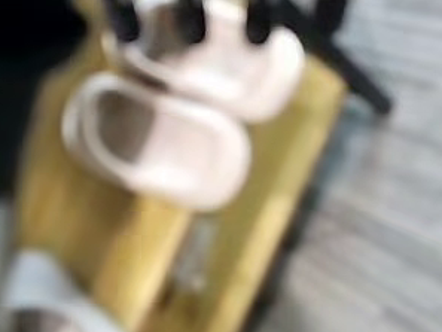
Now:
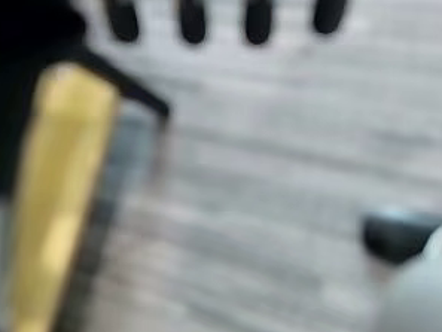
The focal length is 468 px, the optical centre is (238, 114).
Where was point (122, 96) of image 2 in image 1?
[348, 88]
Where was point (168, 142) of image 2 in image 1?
[384, 139]
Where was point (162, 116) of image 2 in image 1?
[381, 113]
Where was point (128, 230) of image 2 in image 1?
[330, 218]
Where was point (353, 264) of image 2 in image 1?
out of view
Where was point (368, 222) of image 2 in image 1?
out of view
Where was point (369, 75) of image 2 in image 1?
out of view
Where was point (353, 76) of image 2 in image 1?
out of view
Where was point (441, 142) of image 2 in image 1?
out of view
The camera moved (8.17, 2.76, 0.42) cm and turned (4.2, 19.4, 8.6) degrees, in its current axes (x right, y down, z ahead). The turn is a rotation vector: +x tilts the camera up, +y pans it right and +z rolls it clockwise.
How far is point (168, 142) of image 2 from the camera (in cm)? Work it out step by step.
Match in image 1: (384, 139)
Lens distortion: small
With the camera's turn undone = (384, 139) rotated by (-4.2, -19.4, -8.6) degrees = (226, 162)
Disparity in x = 226 - 168 = 58 px
Pixels from centre = 226 - 238 = -12 px
Depth = (focal length * move right - pixels from centre * move ahead) / disparity = (468 * 8.17 - (-12) * 0.42) / 58 = (3823.56 - (-5.04)) / 58 = 3828.6 / 58 = 66.0 cm
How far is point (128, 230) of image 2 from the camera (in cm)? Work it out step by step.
Match in image 1: (330, 218)
Lens distortion: small
With the camera's turn undone = (330, 218) rotated by (-4.2, -19.4, -8.6) degrees = (188, 250)
Disparity in x = 188 - 128 = 60 px
Pixels from centre = 188 - 238 = -50 px
Depth = (focal length * move right - pixels from centre * move ahead) / disparity = (468 * 8.17 - (-50) * 0.42) / 60 = (3823.56 - (-21)) / 60 = 3844.56 / 60 = 64.1 cm
